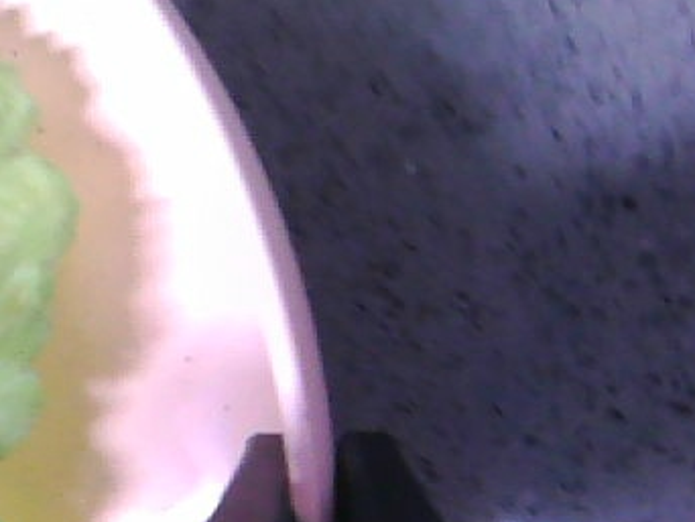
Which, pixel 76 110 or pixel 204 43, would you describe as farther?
pixel 204 43

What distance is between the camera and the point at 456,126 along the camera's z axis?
0.175 m

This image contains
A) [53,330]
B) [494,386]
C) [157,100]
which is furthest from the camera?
[494,386]

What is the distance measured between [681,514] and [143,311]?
93mm

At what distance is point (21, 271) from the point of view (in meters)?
0.148

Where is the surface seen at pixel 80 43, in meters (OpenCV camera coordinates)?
(-0.038, -0.031, 0.144)

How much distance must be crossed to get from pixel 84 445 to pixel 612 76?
10.4 centimetres

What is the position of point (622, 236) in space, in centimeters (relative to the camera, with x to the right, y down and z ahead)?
(4.5, -0.4, 16.8)

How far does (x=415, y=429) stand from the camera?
0.178 meters

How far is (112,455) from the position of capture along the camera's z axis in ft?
0.504

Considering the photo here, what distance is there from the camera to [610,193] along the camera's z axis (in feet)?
0.553

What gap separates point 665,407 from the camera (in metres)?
0.167

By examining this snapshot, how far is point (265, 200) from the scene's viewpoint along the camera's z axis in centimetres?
11.5

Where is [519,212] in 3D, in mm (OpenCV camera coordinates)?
(29, -8, 172)

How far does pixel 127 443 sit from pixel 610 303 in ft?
0.266

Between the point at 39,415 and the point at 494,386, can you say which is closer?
the point at 39,415

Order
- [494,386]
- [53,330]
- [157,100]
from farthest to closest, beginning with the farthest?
[494,386] > [53,330] > [157,100]

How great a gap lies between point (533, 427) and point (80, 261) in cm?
8.0

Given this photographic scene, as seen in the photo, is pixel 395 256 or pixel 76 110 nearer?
pixel 76 110

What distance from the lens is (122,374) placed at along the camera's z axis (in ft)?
0.498

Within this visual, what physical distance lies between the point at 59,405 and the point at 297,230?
5.2cm

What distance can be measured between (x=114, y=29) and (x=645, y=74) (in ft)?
0.284

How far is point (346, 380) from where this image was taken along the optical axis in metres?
0.180
